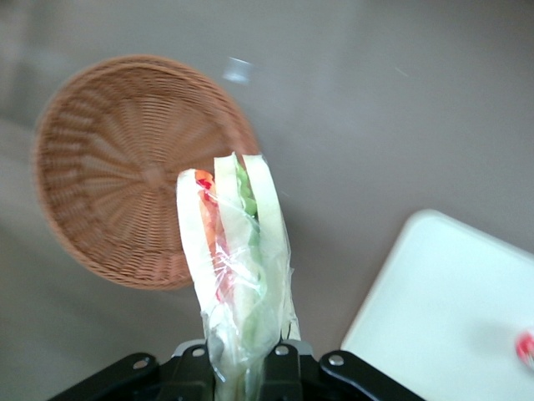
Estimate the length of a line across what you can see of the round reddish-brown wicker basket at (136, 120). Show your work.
Actual size: about 28.6 cm
Edge pixels: (83, 263), (185, 65)
Size in pixels = sqrt((185 - 83)^2 + (263 - 65)^2) = 223 px
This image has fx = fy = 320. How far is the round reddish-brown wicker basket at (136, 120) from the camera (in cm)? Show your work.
Distance = focal length * actual size / size in pixels = 320 * 28.6 / 223 = 41.0 cm
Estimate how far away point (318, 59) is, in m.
0.425
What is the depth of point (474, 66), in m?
0.418
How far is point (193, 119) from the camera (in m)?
0.433
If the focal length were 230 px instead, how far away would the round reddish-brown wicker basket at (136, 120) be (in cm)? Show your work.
Distance = focal length * actual size / size in pixels = 230 * 28.6 / 223 = 29.5 cm
